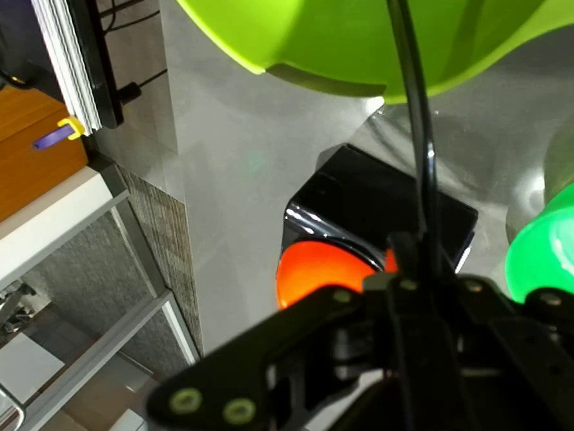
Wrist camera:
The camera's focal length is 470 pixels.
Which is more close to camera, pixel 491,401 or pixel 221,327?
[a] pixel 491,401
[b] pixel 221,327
a
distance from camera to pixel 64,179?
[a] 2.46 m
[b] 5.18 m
a
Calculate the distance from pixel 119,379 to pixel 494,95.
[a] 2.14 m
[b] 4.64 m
b
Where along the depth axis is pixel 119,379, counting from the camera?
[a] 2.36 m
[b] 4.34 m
b
